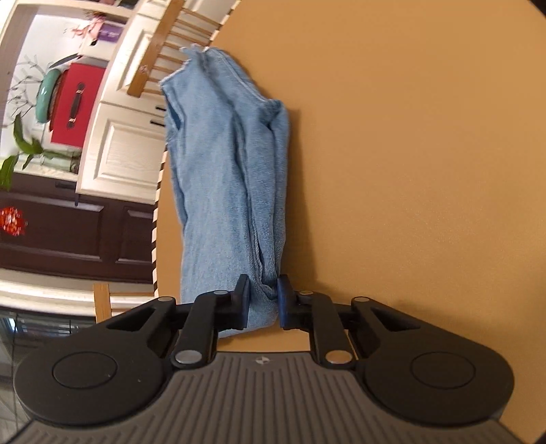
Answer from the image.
What's the range from the camera to point (451, 107)?
0.104 meters
distance camera point (116, 247)
1.767 meters
What distance is point (152, 113) from the camera at?
1.043 meters
Estimate the camera's range to point (111, 150).
1.019 meters
What's the distance from my viewpoint to point (146, 186)?
1.191 meters
Does point (158, 242) appear closer to the camera than point (132, 57) in this picture? Write 1 for yes and 0 for no.
1
